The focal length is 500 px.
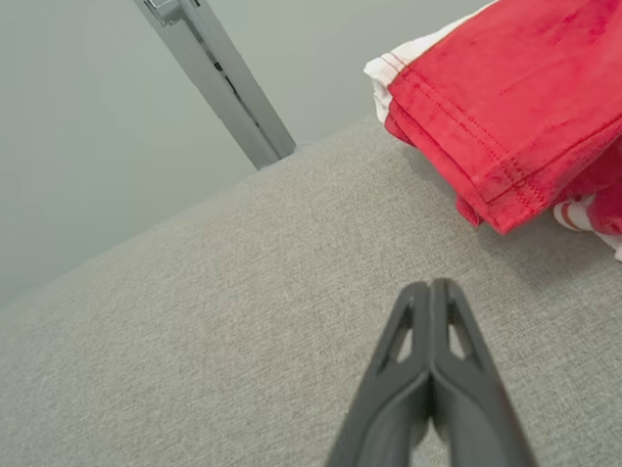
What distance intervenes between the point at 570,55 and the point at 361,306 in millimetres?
149

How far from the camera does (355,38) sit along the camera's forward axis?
28.73 inches

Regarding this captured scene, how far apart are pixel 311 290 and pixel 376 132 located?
172 mm

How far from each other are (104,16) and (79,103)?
0.404ft

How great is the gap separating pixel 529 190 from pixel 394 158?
171 millimetres

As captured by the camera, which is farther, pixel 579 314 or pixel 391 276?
pixel 391 276

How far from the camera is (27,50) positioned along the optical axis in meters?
0.706

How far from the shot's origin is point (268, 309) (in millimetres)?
277

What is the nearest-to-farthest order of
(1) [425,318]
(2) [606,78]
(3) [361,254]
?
1. (1) [425,318]
2. (2) [606,78]
3. (3) [361,254]

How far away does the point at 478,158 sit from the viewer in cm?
20.2

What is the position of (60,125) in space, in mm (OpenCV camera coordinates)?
(-333, -146, 761)

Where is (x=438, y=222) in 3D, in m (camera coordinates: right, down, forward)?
(0.067, -0.006, 0.258)

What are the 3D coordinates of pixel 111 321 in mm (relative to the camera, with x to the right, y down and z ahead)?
(-129, 59, 359)

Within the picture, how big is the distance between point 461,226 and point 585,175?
2.88 inches

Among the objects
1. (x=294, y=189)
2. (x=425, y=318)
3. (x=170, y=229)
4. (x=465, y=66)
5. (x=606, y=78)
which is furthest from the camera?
(x=170, y=229)

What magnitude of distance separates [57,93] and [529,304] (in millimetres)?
719

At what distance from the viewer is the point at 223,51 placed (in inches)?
28.74

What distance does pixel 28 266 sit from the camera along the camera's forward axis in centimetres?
87.1

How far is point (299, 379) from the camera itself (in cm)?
22.7

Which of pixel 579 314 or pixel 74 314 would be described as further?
pixel 74 314

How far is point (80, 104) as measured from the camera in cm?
74.7

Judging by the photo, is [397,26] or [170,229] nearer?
[170,229]

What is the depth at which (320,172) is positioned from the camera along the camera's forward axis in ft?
1.260
